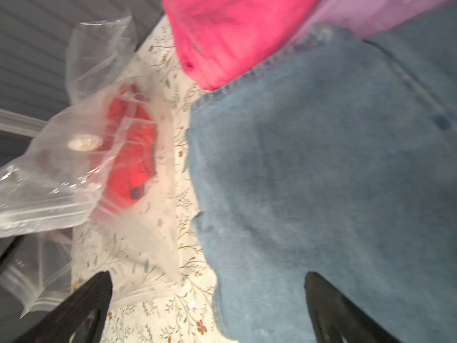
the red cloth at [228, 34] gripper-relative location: Right 1.7 centimeters / up 11.9 centimeters / forward 19.8 centimeters.
